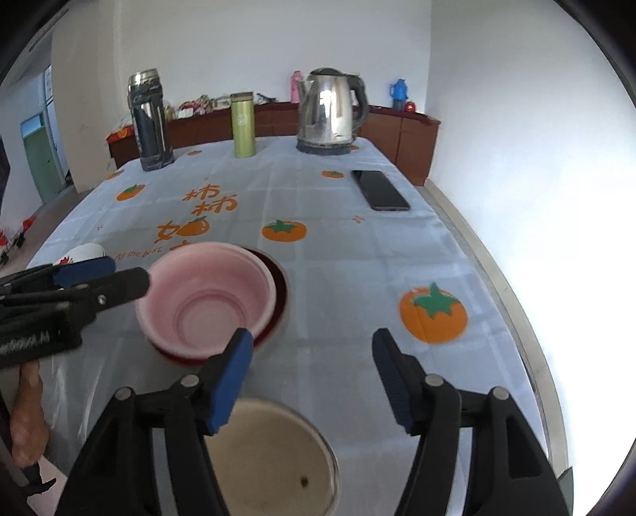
<question>Quick one: how much further out is point (501, 218) than point (219, 196) in centimetres?</question>
<answer>80.1 cm behind.</answer>
<question>I need the actual distance from point (219, 196) to point (264, 126), not the on-screen one. I need it in centimetres.</question>
<answer>Somewhere around 197.5 cm.</answer>
<question>Tell me the distance from the camera to point (358, 470). I need it in centimetres.</question>
<answer>Its depth is about 13.6 cm.</answer>
<question>Checking: how far is point (280, 175) from my camera right now in centimetres?</question>
<answer>About 49.0 cm.</answer>
<question>Is the separation between point (266, 131) and the camera under 100 cm?</question>
<answer>No.</answer>
<question>Tell me the distance from the viewpoint to point (343, 95). I need it in centimetres.</question>
<answer>Roughly 50.5 cm.</answer>
<question>How far back from the lens is point (264, 126) in centimetres?</question>
<answer>The camera is 195.6 cm from point (264, 126).</answer>
<question>How far would I have to move to get from point (343, 95) to point (501, 218) in a straight line in centimetres?</question>
<answer>139.2 cm</answer>
